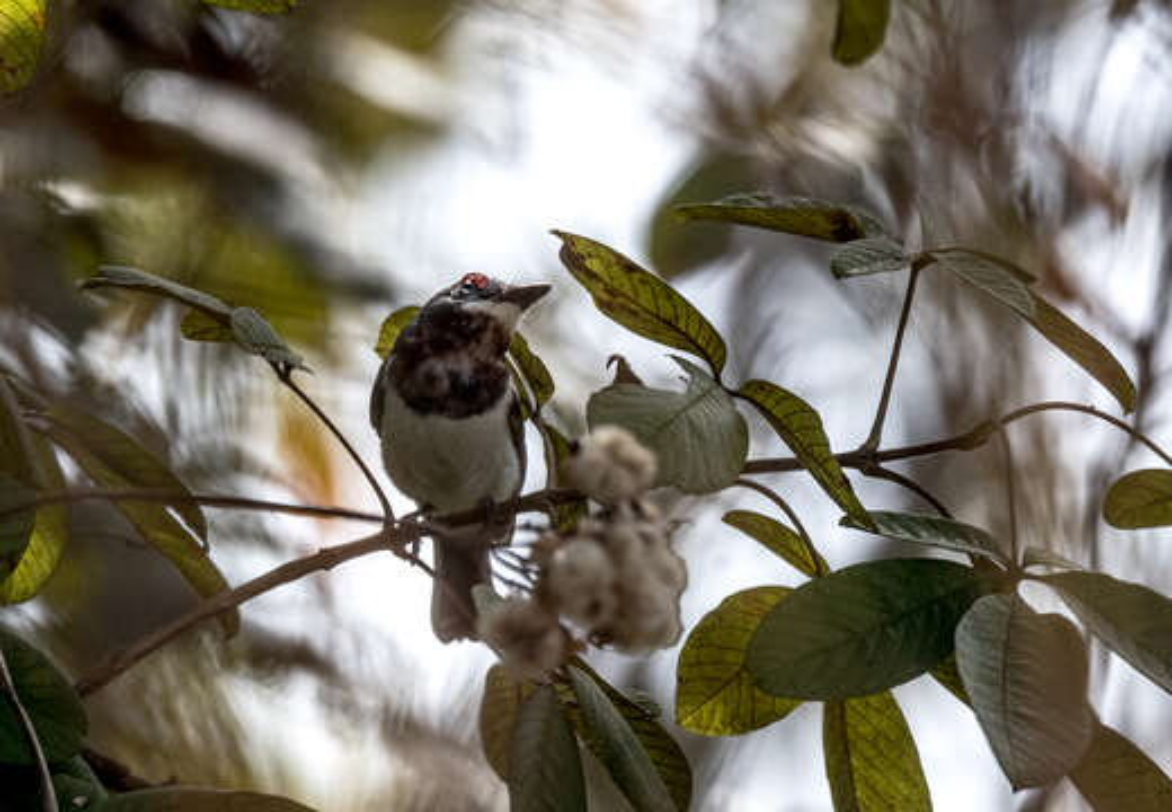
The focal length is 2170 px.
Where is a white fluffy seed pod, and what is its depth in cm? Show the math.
Location: (609, 465)
Endpoints: (562, 465), (654, 468)
Size in pixels = sqrt((654 - 562)**2 + (468 - 465)**2) = 92 px
Real size ~ 2.8 cm
Distance = focal length * real size / size in pixels = 2170 * 2.8 / 92 = 66.0 cm
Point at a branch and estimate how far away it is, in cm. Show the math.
Location: (305, 567)
Endpoints: (75, 684), (575, 495)
Size in pixels = sqrt((575 - 75)**2 + (684 - 495)**2) = 535 px
Real size ~ 19.2 cm
Distance = focal length * real size / size in pixels = 2170 * 19.2 / 535 = 77.9 cm
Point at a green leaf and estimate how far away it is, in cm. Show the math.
Location: (862, 628)
Endpoints: (749, 671), (983, 585)
Size in pixels = sqrt((983 - 749)**2 + (671 - 585)**2) = 249 px
Real size ~ 8.7 cm
Distance = focal length * real size / size in pixels = 2170 * 8.7 / 249 = 75.8 cm
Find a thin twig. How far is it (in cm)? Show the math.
Location: (893, 364)
Endpoints: (871, 449), (918, 260)
Size in pixels = sqrt((918 - 871)**2 + (449 - 260)**2) = 195 px
Real size ~ 7.2 cm
Distance = focal length * real size / size in pixels = 2170 * 7.2 / 195 = 80.1 cm
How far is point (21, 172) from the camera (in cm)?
110.3
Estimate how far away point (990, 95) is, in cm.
91.0
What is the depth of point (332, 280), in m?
1.19
